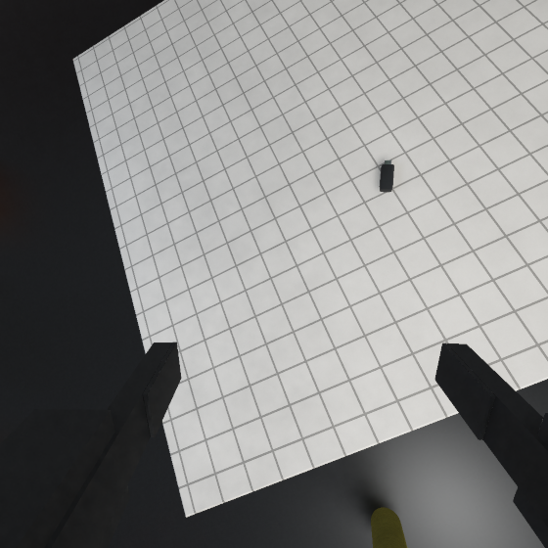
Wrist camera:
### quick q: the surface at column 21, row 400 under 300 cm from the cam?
yes

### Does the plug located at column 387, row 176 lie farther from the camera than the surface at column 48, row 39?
no

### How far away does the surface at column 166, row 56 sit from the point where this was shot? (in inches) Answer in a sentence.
The distance from the camera to the surface at column 166, row 56 is 20.5 in.

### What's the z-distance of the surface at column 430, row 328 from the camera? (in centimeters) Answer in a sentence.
Along the camera's viewing axis, the surface at column 430, row 328 is 31.9 cm out.

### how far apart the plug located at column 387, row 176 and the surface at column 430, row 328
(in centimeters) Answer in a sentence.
The vector from the plug located at column 387, row 176 to the surface at column 430, row 328 has a length of 17.8 cm.

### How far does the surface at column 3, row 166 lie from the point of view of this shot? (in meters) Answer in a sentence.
From the lens, the surface at column 3, row 166 is about 1.853 m away.

